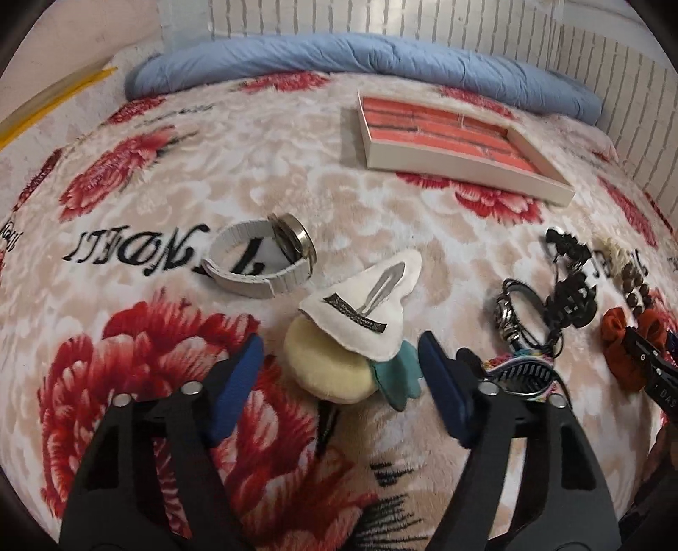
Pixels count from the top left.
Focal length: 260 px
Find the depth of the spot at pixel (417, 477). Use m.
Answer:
The z-distance from the camera to the spot at pixel (417, 477) is 0.098 metres.
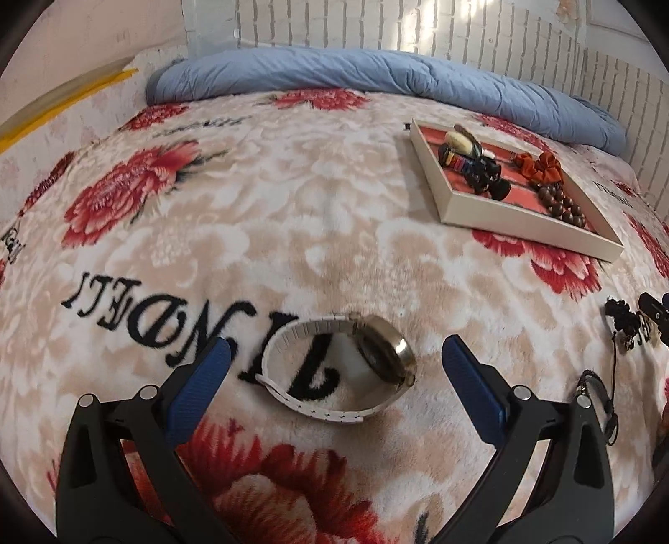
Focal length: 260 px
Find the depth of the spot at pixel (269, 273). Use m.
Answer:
The z-distance from the camera to the spot at pixel (269, 273) is 0.178 metres.
